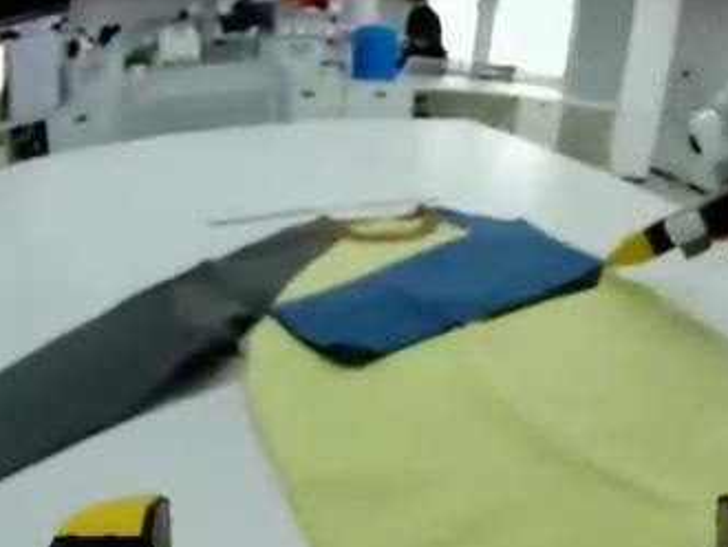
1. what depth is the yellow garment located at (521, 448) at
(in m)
0.229 m
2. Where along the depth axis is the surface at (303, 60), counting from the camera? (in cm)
231.4 cm
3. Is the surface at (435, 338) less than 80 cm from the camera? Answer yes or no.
yes
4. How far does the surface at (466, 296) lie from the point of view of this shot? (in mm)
362 mm
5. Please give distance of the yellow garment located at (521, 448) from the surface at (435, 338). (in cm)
10.9 cm
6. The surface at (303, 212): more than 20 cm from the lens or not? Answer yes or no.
yes
